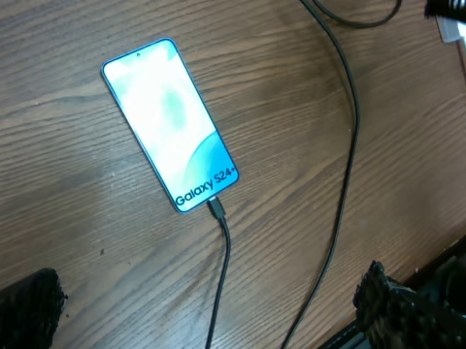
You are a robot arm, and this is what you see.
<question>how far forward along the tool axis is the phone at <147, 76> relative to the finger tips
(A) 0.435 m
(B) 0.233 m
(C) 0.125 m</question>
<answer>B</answer>
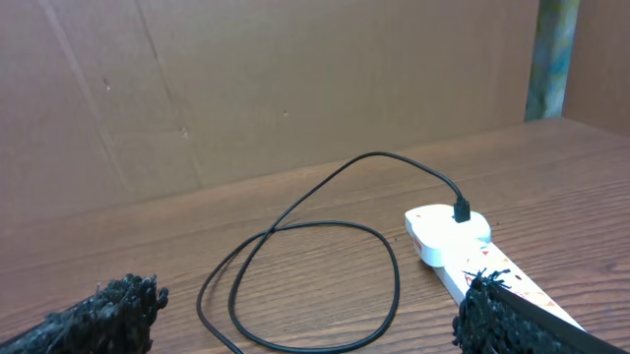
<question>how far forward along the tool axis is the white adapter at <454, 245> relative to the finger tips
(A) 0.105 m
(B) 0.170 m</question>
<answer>B</answer>
